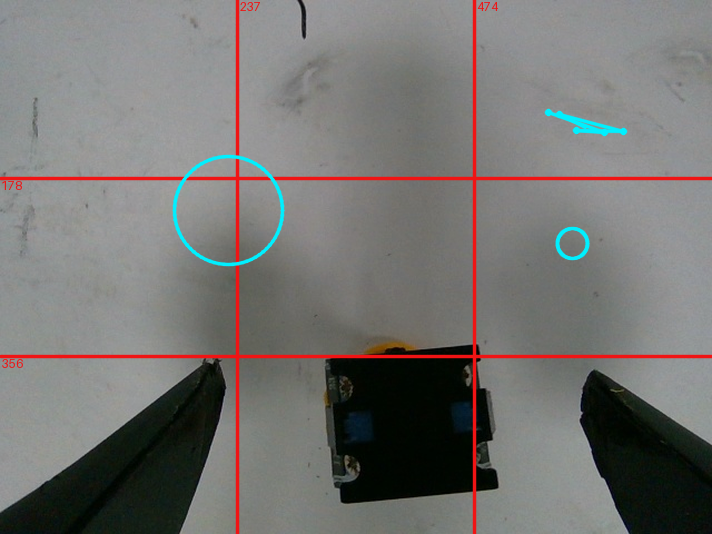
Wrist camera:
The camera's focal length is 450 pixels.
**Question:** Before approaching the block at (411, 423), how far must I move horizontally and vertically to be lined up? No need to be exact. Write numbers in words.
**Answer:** two millimetres to the right; four millimetres down

